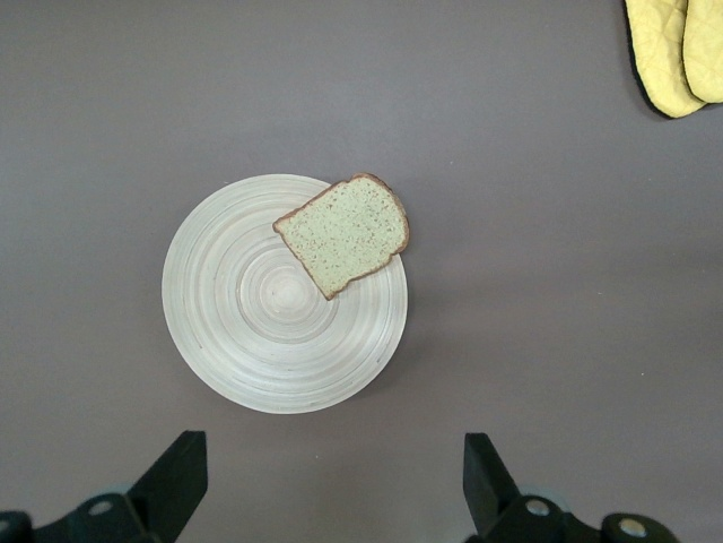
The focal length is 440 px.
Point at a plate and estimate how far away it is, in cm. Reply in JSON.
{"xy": [250, 328], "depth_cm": 56.9}
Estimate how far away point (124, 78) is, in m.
0.525
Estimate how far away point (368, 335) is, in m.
0.554
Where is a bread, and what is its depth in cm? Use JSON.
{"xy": [345, 234], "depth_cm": 50.7}
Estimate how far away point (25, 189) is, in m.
0.548
